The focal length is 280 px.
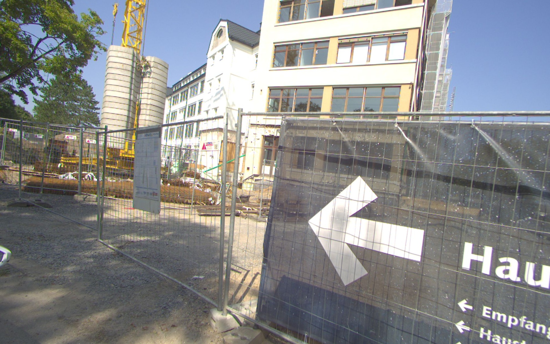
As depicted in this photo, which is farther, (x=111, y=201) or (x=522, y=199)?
(x=111, y=201)

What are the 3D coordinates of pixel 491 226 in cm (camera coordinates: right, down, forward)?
(135, 28, 178)

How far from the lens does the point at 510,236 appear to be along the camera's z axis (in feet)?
5.72

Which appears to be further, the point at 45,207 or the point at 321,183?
the point at 45,207

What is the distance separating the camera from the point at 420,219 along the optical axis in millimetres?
1968

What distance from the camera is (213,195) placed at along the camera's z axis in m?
12.5

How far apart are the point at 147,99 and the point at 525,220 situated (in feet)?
54.9

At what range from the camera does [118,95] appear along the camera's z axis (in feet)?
47.5

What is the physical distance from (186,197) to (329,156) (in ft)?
31.0

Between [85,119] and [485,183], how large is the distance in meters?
77.7

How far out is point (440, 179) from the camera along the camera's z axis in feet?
6.29

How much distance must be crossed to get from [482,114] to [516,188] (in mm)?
524

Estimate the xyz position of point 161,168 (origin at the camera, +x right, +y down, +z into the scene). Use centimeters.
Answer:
(-142, -14, 350)

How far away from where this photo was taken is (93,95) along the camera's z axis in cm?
6650

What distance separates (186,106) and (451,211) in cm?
6344

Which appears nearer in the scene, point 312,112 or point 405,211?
point 405,211

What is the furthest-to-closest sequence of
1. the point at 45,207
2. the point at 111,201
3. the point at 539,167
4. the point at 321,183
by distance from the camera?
1. the point at 111,201
2. the point at 45,207
3. the point at 321,183
4. the point at 539,167

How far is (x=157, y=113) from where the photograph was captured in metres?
15.8

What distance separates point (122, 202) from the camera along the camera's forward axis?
9333 mm

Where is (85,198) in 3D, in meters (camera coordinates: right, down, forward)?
(-5.77, 0.54, 8.55)

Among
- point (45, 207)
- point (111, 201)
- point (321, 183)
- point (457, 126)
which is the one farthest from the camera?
point (111, 201)

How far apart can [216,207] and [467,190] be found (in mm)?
9457

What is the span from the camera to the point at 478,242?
1812 mm
